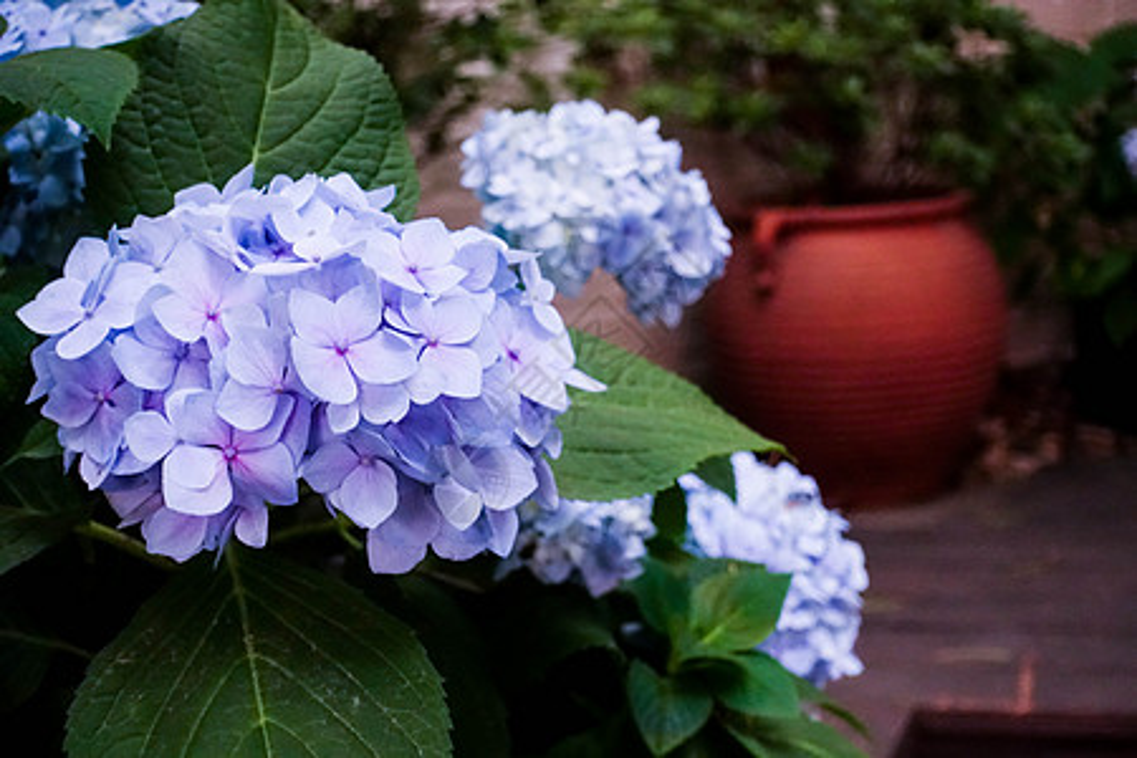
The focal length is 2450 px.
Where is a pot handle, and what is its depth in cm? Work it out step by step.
Position in the image: (766, 246)
Edges: (759, 296), (774, 208)
Size in the image = sqrt((774 - 759)**2 + (296 - 208)**2) = 89 px
Real size ~ 10.8 cm
Depth = focal length * real size / size in the image = 2450 * 10.8 / 89 = 297.3 cm
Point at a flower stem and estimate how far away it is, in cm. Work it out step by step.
Position in the image: (122, 544)
Edges: (79, 524), (175, 567)
Size in the image = sqrt((175 - 79)**2 + (567 - 524)**2) = 105 px
Real size ~ 3.7 cm
Depth = focal length * real size / size in the image = 2450 * 3.7 / 105 = 86.3 cm
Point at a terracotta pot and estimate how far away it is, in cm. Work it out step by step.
Position in the image: (860, 342)
Edges: (807, 208), (923, 496)
Size in the image = sqrt((923 - 807)**2 + (496 - 208)**2) = 310 px
Real size ~ 37.3 cm
Depth = focal length * real size / size in the image = 2450 * 37.3 / 310 = 294.8 cm
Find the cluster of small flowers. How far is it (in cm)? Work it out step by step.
Position in the image: (306, 372)
Edges: (24, 322), (600, 387)
Size in the image = sqrt((600 - 24)**2 + (387 - 322)**2) = 580 px
Real size ~ 18.5 cm
Depth = focal length * real size / size in the image = 2450 * 18.5 / 580 = 78.1 cm
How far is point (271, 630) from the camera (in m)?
0.839
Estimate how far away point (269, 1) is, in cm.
92.8
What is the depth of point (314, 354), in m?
0.764
